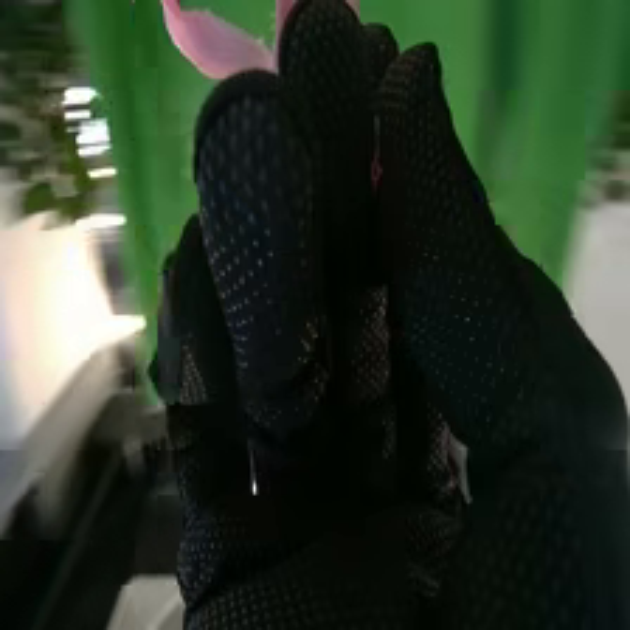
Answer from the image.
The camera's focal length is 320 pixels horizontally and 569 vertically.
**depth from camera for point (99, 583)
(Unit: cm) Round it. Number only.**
238

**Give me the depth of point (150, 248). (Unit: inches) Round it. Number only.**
48

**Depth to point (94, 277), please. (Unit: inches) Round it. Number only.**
128

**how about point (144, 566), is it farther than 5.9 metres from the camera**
No.

